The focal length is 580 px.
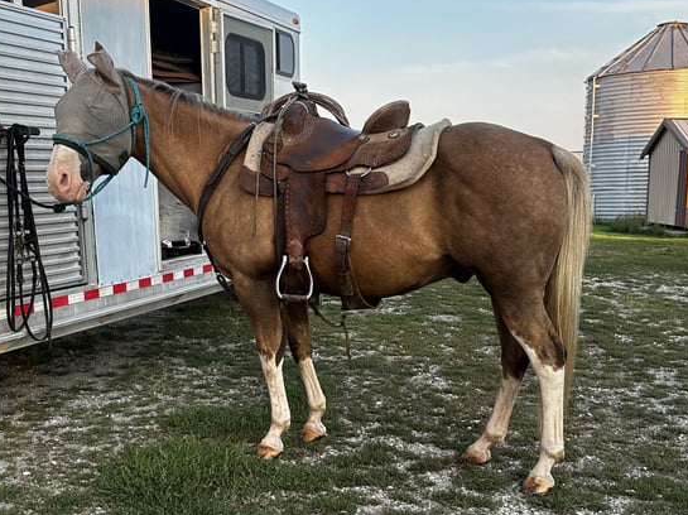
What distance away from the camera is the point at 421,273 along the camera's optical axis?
10.4 ft

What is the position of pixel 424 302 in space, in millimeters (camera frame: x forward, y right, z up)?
(7836, 1087, -599)

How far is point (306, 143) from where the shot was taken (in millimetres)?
3254

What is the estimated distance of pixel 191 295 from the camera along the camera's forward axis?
540 cm

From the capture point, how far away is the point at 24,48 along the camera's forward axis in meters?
3.66

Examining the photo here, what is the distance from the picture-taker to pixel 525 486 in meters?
3.08

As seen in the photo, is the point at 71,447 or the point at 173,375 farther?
the point at 173,375

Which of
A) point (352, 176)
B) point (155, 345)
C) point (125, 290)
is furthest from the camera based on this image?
point (155, 345)

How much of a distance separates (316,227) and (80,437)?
208cm

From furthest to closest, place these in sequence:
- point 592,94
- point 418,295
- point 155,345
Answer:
point 592,94
point 418,295
point 155,345

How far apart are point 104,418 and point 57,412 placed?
1.30ft

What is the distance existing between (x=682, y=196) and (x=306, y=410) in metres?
16.5

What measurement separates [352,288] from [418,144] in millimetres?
873

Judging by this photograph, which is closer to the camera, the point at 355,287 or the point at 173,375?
the point at 355,287

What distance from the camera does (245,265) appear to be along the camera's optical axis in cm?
337

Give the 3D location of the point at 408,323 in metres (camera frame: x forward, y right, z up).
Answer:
(6.62, 0.73, -0.75)

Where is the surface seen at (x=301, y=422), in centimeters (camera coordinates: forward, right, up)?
(393, -29, -111)

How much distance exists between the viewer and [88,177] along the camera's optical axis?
3.21m

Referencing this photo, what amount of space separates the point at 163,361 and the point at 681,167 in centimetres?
1668

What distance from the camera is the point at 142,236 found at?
15.3ft

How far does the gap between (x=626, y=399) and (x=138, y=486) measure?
11.3 ft

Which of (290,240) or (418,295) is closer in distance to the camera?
(290,240)

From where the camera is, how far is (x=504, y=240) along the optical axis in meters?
2.90
